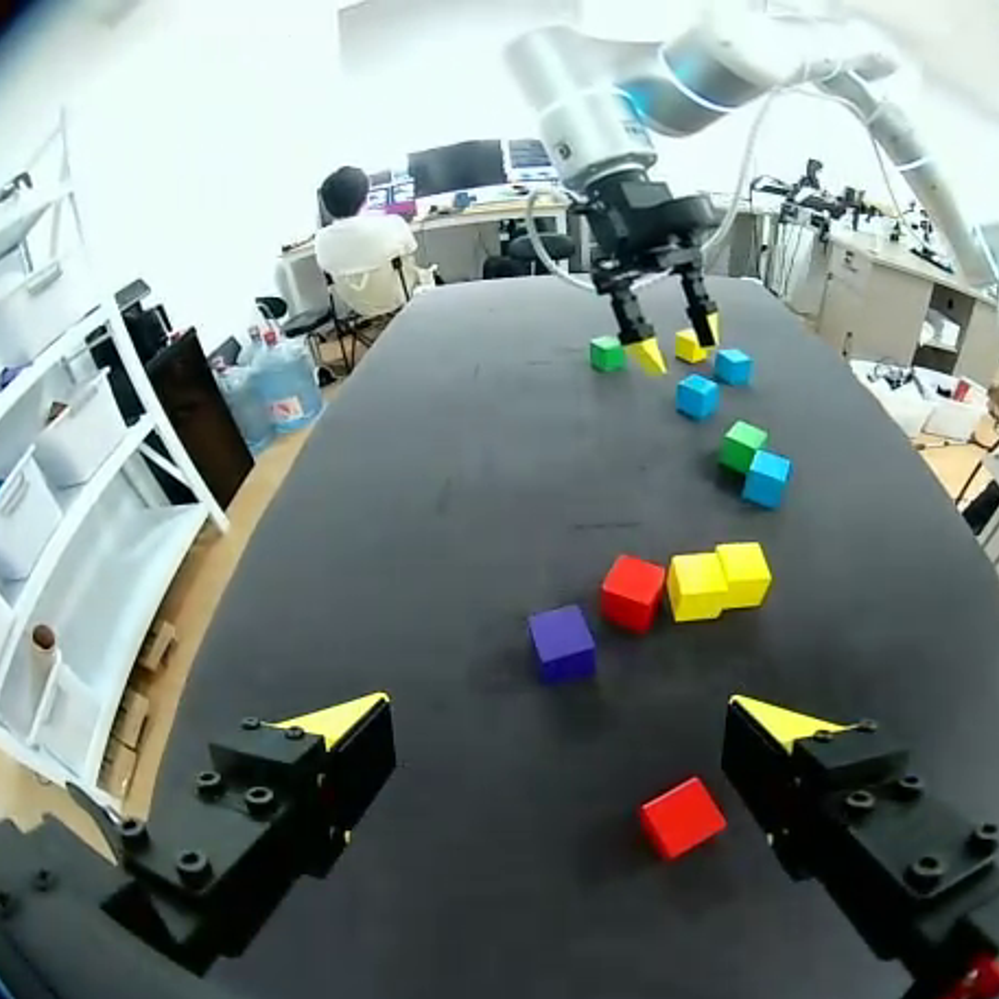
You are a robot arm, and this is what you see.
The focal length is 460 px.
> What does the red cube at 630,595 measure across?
35 mm
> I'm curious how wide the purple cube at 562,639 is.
31 mm
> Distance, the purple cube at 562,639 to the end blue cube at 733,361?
380 mm
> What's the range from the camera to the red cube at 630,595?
263 mm
